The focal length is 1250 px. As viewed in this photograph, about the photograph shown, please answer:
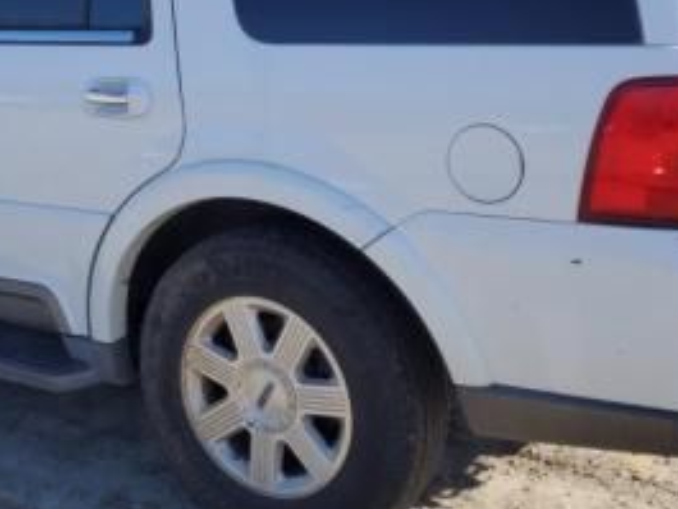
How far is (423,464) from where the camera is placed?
3191 mm

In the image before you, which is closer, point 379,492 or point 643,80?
point 643,80

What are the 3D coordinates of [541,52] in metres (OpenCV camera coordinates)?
(0.45, -0.45, 2.79)

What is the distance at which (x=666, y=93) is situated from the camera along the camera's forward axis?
8.83ft

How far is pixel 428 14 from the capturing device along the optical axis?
2.93 meters

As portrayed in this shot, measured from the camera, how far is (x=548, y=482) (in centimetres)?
384

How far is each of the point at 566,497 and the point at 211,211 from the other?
1328 mm

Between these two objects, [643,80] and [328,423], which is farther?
[328,423]

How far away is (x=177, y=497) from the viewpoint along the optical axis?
3.73 metres

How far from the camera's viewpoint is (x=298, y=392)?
3260mm

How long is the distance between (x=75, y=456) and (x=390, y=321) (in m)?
1.39

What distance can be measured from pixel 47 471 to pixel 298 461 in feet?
3.10

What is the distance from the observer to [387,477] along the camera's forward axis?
3181 mm

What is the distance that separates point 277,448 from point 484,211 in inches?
36.0

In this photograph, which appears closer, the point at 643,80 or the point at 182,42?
the point at 643,80

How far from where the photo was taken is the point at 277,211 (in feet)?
10.8

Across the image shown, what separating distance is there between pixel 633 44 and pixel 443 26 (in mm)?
440

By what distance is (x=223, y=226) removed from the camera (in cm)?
342

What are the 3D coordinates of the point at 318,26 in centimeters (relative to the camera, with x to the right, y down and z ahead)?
(-5, -56, 307)

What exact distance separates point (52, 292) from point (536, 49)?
5.37 ft

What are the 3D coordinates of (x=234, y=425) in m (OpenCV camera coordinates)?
(-0.29, 0.46, 3.42)
